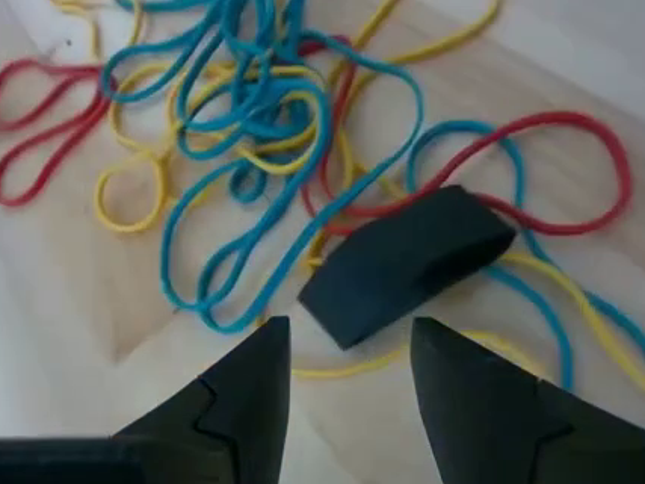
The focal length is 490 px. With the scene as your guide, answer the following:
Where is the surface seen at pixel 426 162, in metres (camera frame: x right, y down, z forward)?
(0.031, -0.023, 0.146)

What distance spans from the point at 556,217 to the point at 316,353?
0.074 metres

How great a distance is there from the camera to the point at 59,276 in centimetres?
18.1

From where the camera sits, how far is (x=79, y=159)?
198 millimetres

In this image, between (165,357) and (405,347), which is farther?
(165,357)

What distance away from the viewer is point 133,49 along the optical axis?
0.204 m

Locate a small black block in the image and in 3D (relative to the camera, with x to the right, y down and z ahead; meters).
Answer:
[410, 260], at (0.020, 0.004, 0.115)

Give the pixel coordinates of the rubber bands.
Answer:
[251,120]

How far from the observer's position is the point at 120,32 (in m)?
0.216

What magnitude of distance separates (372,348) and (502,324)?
3.4cm

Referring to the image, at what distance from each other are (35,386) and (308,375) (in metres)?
0.103

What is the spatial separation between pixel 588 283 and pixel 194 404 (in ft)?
0.332

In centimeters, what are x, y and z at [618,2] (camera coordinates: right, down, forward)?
(8.5, -6.9, 14.4)

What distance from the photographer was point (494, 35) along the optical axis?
0.502 ft

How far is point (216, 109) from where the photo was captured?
0.180 metres

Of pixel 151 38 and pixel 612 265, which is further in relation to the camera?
pixel 151 38

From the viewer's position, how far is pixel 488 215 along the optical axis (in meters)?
0.120

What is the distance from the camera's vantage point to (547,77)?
0.143 metres
